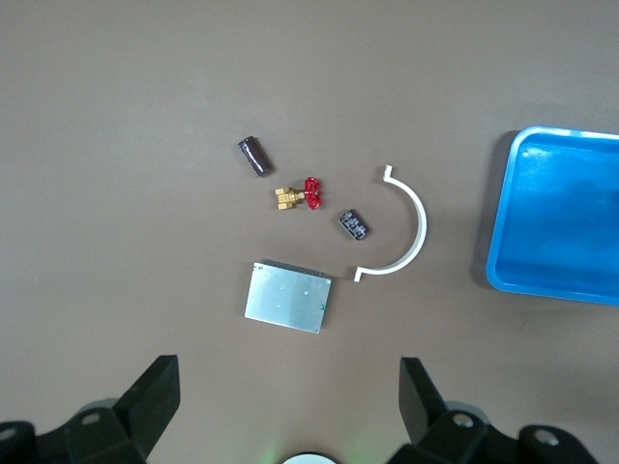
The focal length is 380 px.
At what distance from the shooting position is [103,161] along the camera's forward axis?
0.64 metres

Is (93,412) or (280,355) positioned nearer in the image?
(93,412)

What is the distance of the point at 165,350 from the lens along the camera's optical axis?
68.9cm

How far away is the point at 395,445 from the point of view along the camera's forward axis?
69.6 cm

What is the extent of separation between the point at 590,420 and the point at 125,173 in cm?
93.0

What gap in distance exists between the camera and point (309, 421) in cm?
69.8

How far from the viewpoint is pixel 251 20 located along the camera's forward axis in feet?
1.93

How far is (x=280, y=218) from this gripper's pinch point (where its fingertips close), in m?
0.48

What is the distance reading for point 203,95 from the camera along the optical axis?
611mm

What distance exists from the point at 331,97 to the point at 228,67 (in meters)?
0.17

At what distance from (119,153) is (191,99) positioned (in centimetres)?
15.5

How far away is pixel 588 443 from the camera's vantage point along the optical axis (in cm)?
67.5

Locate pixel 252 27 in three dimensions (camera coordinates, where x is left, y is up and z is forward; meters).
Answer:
(0.095, 0.331, 0.590)

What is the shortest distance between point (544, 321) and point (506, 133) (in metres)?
0.33

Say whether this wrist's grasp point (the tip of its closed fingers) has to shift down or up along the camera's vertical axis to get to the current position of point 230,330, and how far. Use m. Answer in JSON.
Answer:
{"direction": "down", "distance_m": 0.108}

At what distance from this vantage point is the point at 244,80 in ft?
1.98

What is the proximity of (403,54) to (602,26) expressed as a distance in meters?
0.30

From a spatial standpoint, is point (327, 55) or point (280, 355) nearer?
point (327, 55)

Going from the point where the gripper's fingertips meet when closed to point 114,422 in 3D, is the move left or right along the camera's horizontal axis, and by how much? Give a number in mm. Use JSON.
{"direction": "left", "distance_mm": 47}

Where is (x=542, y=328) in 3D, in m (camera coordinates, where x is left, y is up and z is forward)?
(-0.398, -0.160, 0.645)

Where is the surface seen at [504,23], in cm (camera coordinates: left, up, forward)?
(-29.4, 32.6, 57.0)

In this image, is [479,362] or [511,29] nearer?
[511,29]

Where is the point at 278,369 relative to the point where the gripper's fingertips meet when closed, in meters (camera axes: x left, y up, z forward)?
(0.053, -0.182, 0.520)

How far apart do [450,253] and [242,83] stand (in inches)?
17.50

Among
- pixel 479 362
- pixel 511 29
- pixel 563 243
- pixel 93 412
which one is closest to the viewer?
pixel 93 412

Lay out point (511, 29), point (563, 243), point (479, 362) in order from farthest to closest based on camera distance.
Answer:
point (479, 362) > point (563, 243) > point (511, 29)

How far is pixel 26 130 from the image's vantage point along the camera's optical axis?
0.64 meters
